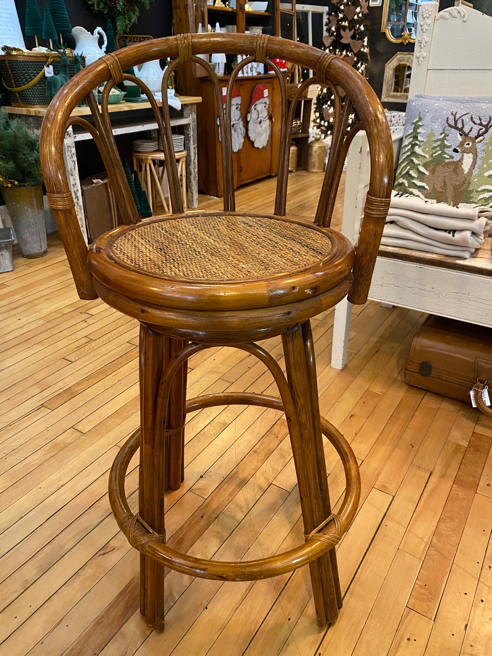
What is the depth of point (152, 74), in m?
3.182
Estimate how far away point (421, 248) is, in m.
1.488
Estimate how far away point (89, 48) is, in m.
2.854
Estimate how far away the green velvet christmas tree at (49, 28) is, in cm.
268.6
